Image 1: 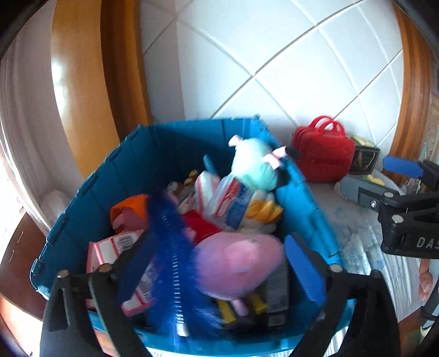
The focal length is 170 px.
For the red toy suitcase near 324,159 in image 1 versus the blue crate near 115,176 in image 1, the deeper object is the red toy suitcase.
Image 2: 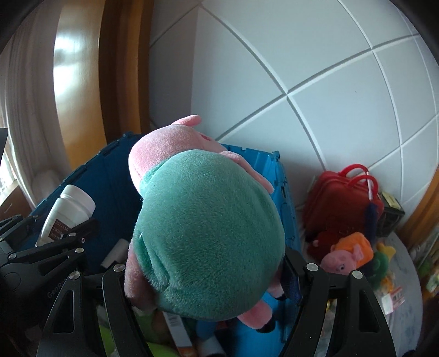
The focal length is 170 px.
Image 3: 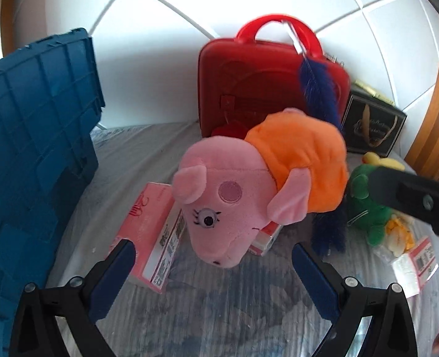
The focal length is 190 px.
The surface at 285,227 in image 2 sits 19.3 cm from the camera.
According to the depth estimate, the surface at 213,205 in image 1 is 28.0 cm from the camera.
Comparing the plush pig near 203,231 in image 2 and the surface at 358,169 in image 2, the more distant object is the surface at 358,169 in image 2.
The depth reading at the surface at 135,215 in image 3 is 19.1 cm.
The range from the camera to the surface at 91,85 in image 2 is 34.0 cm.
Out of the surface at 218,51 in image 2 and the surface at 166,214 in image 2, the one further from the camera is the surface at 218,51 in image 2.
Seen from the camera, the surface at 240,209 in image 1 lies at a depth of 27.8 cm.
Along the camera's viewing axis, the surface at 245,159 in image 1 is 29.4 cm out.
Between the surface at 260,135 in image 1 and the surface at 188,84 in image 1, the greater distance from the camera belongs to the surface at 188,84 in image 1.
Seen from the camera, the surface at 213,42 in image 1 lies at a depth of 47.5 cm.
